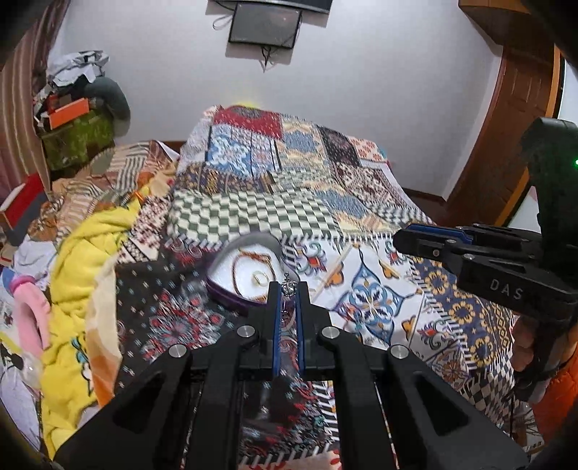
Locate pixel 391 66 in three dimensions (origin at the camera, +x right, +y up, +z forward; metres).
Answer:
(0.719, 1.180, 1.125)

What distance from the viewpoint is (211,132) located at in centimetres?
57.4

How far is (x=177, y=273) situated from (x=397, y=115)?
1801 millimetres

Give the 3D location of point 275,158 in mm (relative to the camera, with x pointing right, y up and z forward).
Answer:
(-42, 218, 630)

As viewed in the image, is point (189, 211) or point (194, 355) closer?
point (194, 355)

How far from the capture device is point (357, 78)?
1200 millimetres

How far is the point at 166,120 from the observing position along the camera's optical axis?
1228 mm

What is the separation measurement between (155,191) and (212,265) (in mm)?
362

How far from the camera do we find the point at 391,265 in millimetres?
309

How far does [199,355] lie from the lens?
0.219ft

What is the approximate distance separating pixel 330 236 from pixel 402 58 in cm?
165.2

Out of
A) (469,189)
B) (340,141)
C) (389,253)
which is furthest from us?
(469,189)

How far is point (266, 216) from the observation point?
0.324 m

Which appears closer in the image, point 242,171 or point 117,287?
point 117,287

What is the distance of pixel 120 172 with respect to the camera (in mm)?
684

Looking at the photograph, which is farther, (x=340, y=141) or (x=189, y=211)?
(x=340, y=141)

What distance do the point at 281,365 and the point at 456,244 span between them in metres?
0.180

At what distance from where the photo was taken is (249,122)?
2.163 feet

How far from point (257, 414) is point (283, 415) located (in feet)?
0.076

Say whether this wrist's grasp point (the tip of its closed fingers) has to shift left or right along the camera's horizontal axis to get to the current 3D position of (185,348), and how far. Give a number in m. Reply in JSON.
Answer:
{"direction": "left", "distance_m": 0.037}

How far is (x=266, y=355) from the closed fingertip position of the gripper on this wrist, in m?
0.062

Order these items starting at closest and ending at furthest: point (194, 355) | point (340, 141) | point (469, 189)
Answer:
1. point (194, 355)
2. point (340, 141)
3. point (469, 189)

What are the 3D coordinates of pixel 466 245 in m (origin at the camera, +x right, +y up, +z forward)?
(0.103, -0.007, 0.100)

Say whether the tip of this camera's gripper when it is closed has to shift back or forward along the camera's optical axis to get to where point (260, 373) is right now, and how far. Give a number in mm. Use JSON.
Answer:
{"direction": "back", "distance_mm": 65}

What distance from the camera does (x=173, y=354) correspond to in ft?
0.200

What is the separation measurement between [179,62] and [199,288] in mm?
1480

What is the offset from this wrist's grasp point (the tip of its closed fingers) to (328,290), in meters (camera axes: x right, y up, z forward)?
(0.049, -0.037, 0.140)
